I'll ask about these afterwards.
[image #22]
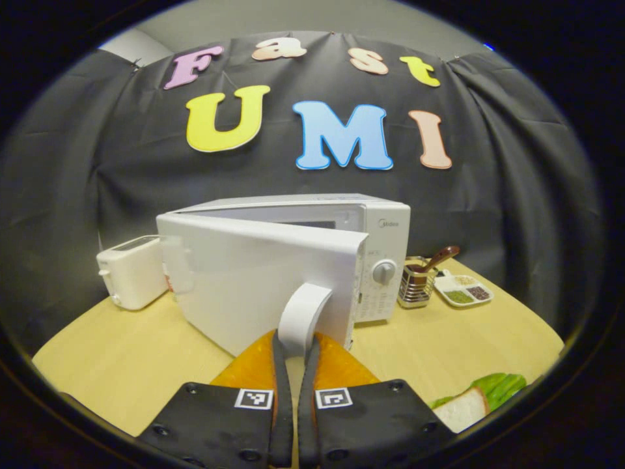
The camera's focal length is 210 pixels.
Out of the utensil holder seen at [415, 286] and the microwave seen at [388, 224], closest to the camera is the microwave.
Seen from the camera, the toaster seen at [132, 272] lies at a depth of 36.3 centimetres.
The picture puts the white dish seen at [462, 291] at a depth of 45.2 centimetres.
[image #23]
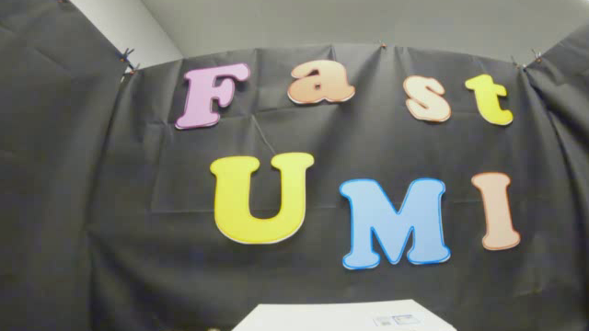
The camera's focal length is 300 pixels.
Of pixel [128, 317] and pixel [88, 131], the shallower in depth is pixel [128, 317].
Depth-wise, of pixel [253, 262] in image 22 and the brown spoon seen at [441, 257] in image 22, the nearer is pixel [253, 262] in image 22.
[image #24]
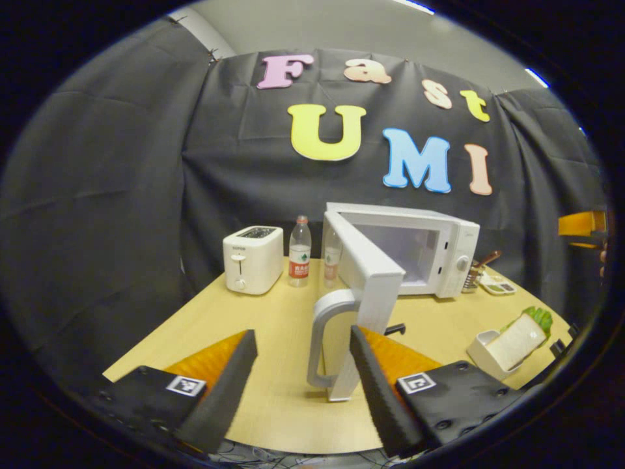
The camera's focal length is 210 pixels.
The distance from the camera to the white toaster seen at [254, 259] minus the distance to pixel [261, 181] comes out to -31.2 centimetres.
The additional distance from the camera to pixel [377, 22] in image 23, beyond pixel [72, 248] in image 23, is 148.6 centimetres.
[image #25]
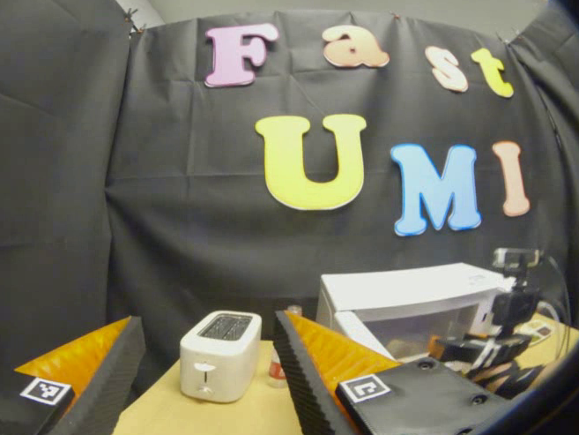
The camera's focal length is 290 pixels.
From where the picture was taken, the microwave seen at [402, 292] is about 54.7 centimetres away.
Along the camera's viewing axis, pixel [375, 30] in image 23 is 236.8 centimetres out.
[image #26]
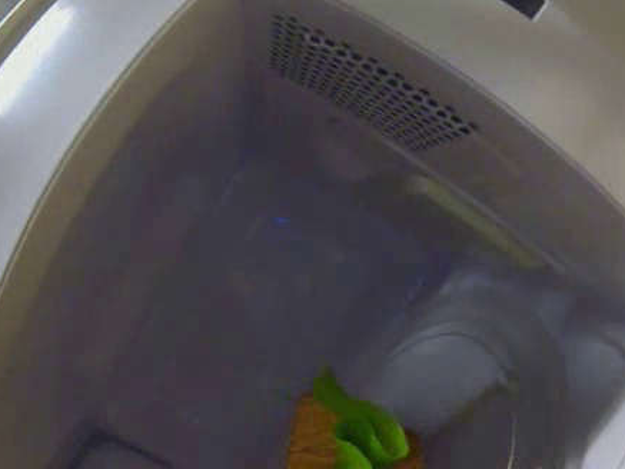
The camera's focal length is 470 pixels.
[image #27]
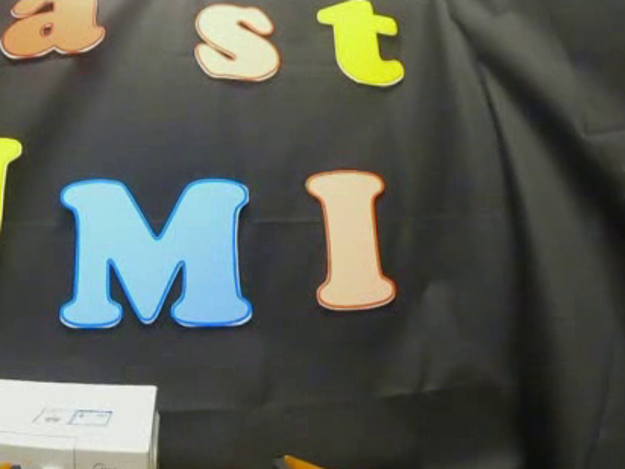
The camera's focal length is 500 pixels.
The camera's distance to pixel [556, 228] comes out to 89.2 centimetres.
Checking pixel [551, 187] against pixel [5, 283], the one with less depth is pixel [5, 283].
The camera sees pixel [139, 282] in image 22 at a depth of 38.0 centimetres.
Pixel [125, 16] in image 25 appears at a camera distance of 81.7 centimetres.
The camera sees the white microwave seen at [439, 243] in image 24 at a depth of 50.6 centimetres.
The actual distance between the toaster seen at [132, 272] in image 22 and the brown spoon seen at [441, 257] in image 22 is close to 69.8 centimetres.
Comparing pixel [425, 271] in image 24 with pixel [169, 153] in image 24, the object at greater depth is pixel [169, 153] in image 24.
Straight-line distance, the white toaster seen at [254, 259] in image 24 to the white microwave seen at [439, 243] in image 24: 51.0 centimetres.
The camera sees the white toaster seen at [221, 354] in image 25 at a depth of 44.8 centimetres.
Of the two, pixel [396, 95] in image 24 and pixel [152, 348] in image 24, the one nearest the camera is pixel [152, 348] in image 24.
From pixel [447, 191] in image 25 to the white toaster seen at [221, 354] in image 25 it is 88.0 centimetres.
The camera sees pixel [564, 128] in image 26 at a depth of 7.8 centimetres.
